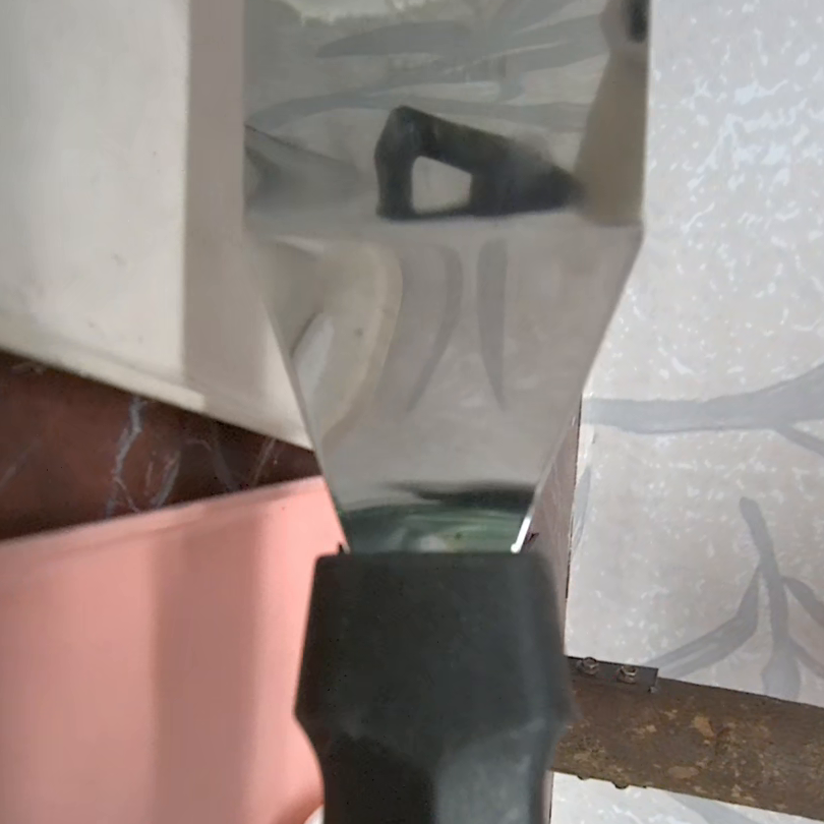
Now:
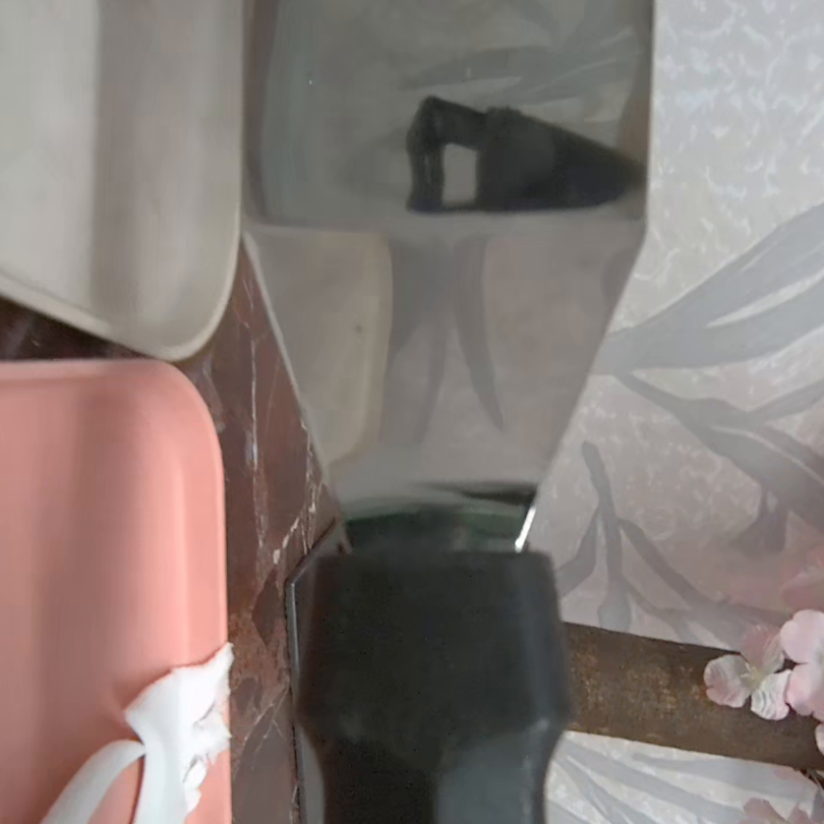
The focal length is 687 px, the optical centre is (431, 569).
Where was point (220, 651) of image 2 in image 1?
hidden
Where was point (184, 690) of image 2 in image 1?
hidden
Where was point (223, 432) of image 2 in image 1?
hidden
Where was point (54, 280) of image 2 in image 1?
[297, 412]
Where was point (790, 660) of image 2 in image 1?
out of view
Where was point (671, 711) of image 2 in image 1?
out of view
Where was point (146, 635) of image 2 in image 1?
hidden
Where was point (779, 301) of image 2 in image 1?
out of view
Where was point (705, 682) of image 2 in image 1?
out of view
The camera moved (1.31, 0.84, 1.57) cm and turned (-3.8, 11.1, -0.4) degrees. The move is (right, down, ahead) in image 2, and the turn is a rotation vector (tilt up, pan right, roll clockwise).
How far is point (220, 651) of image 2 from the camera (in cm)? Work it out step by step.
Same point in image 1: hidden, so can't triangulate
Depth by eye ≈ 21.9 cm
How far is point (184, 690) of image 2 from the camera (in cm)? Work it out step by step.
Same point in image 1: hidden, so can't triangulate
Depth by eye ≈ 20.7 cm
